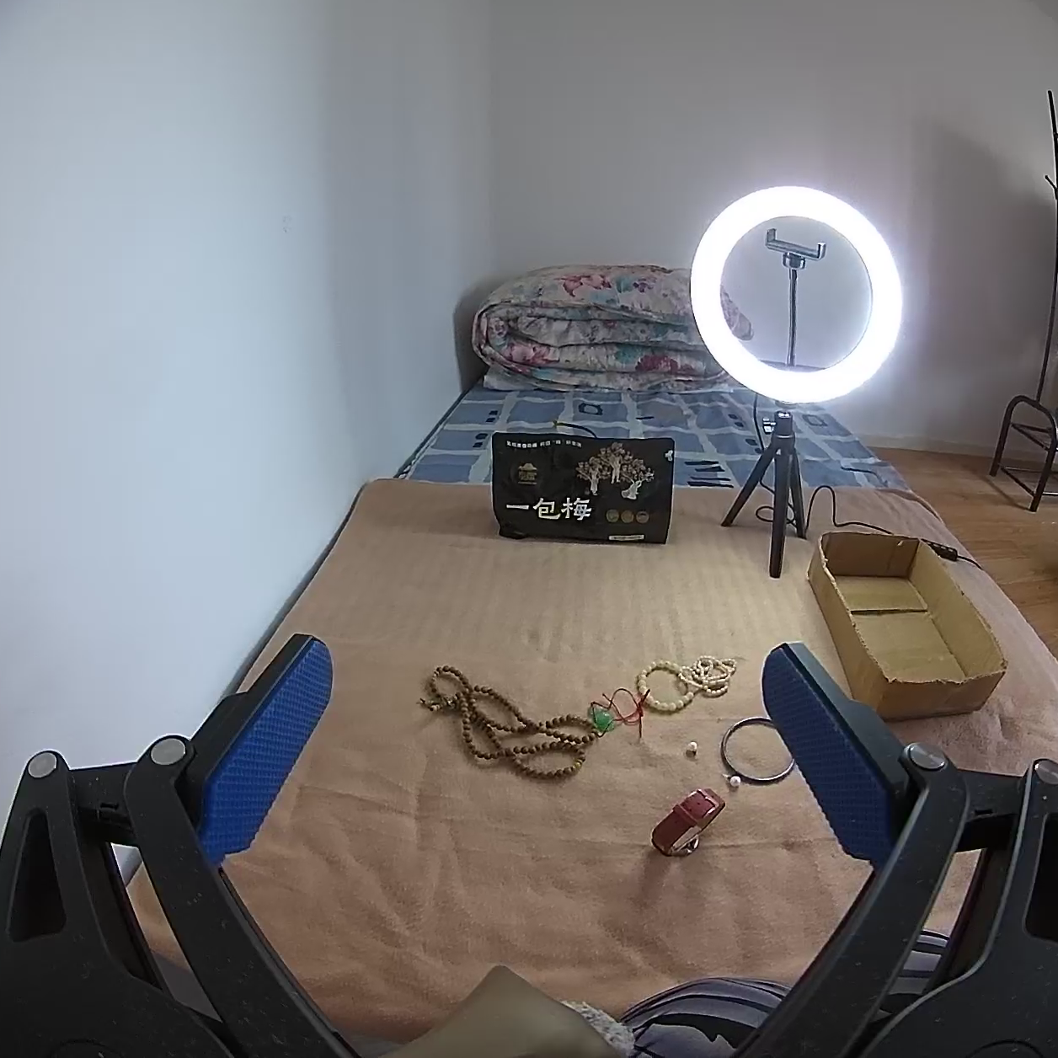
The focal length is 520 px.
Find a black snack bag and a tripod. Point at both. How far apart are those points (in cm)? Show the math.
Black snack bag: at (556, 485), depth ≈ 67.4 cm
Tripod: at (781, 451), depth ≈ 60.9 cm
Difference in the image plane ≈ 28.8 cm
Depth difference = 67.4 - 60.9 = 6.5 cm
Straight-line distance = √(difference in the image plane² + depth difference²) = √(28.8² + 6.5²) = 29.5 cm
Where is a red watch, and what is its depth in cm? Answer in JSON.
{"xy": [677, 831], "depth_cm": 29.0}
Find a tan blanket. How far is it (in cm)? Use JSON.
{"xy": [402, 866], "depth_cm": 30.0}
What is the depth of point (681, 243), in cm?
158.5
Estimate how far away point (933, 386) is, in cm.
169.7
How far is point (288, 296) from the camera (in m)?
0.550
